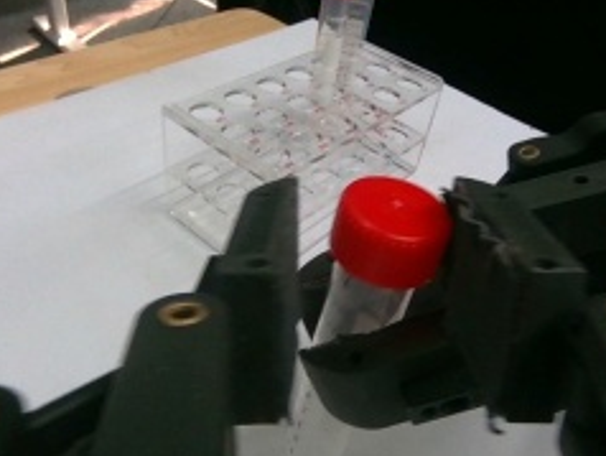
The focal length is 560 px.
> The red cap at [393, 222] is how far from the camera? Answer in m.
0.098
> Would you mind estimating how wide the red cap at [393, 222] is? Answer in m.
0.020
